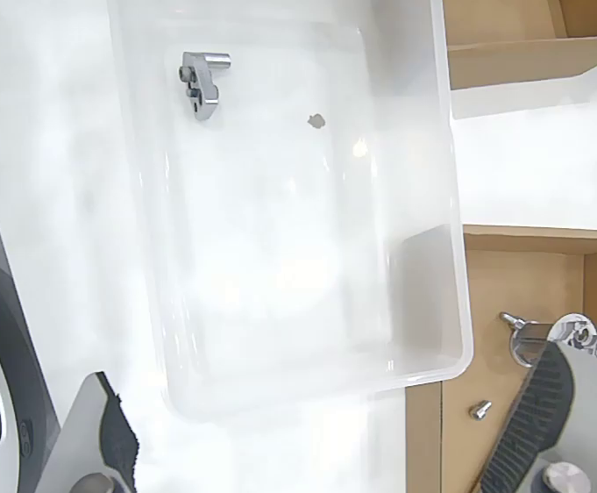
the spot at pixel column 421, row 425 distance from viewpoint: 32 cm.
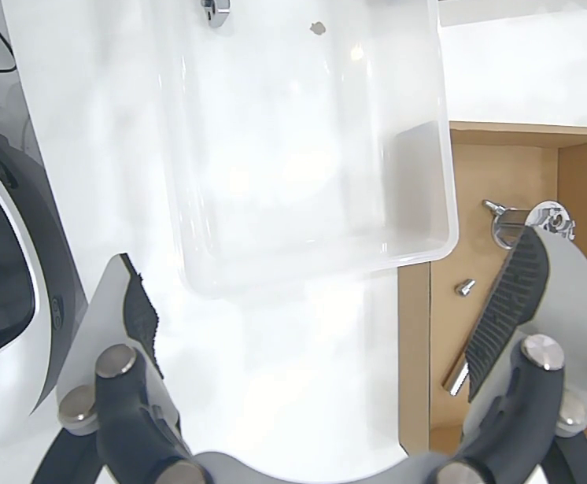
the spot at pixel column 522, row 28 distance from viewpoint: 36 cm.
